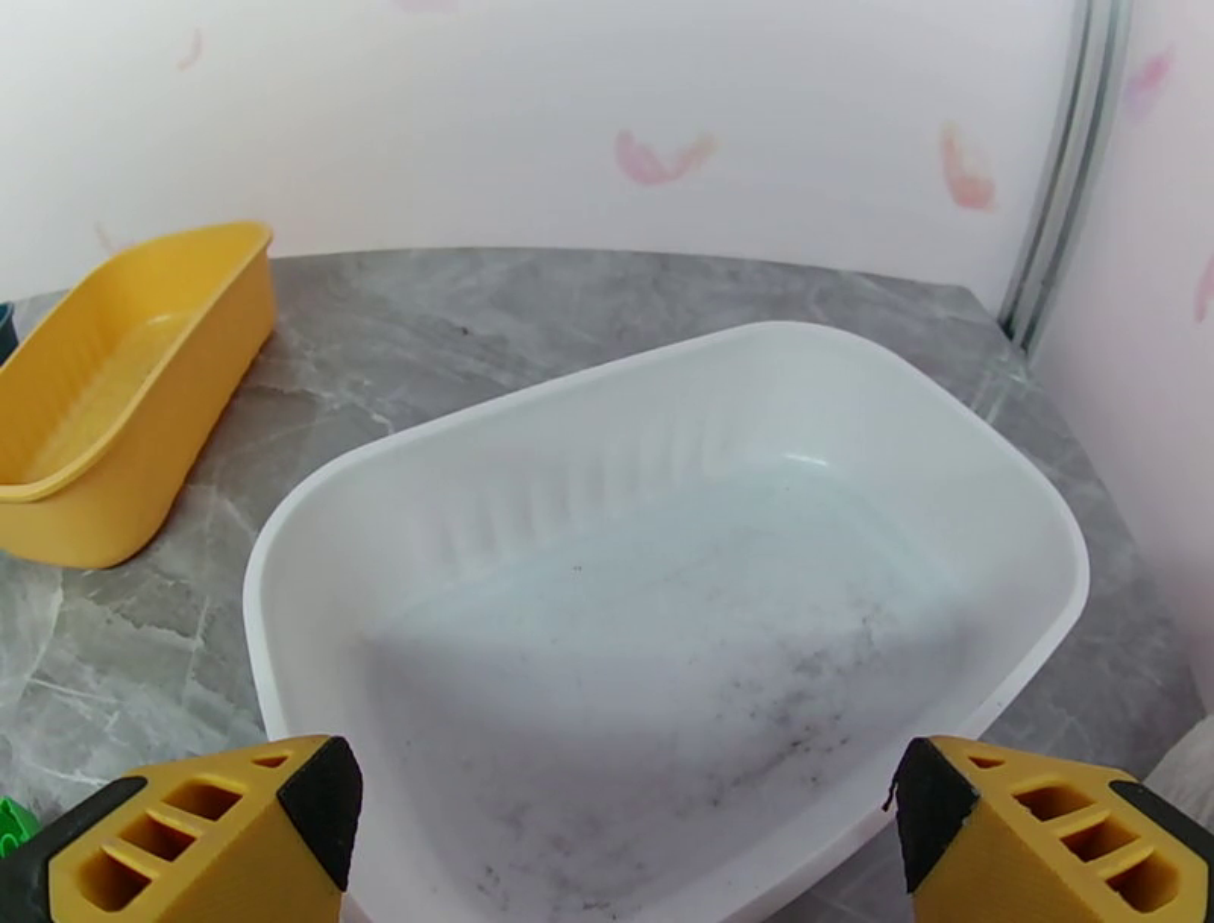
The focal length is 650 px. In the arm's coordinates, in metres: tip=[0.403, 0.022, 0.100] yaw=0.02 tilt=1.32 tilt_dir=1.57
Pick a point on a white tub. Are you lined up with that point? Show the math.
White tub: at (630, 620)
Going straight down, the gripper lands at: (612, 884)
Gap right in the picture ≈ 0.006 m
Gap up in the picture ≈ 0.093 m
Picture right, in the arm's axes = (cos(yaw), sin(yaw)) = (cos(0.02), sin(0.02)) = (1.000, 0.020)
Picture up, in the arm's axes = (-sin(yaw), cos(yaw)) = (-0.020, 1.000)
Move = gap right · picture right + gap up · picture up = 0.006 · (1.000, 0.020) + 0.093 · (-0.020, 1.000) = (0.004, 0.093) m
New position = tip + move = (0.403, 0.022) + (0.004, 0.093) = (0.407, 0.115) m
Length of the move = √(0.004² + 0.093²) = 0.093 m
Lined up (within 0.02 m)? 0.093 ≥ 0.02, so no
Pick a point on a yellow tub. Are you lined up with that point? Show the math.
Yellow tub: at (116, 392)
Going straight down, the gripper lands at: (612, 884)
Gap right in the picture ≈ -0.314 m
Gap up in the picture ≈ 0.220 m
Picture right, in the arm's axes = (cos(yaw), sin(yaw)) = (cos(0.02), sin(0.02)) = (1.000, 0.020)
Picture up, in the arm's axes = (-sin(yaw), cos(yaw)) = (-0.020, 1.000)
Move = gap right · picture right + gap up · picture up = -0.314 · (1.000, 0.020) + 0.220 · (-0.020, 1.000) = (-0.318, 0.214) m
New position = tip + move = (0.403, 0.022) + (-0.318, 0.214) = (0.085, 0.236) m
Length of the move = √((-0.318)² + 0.214²) = 0.383 m
Lined up (within 0.02 m)? 0.383 ≥ 0.02, so no
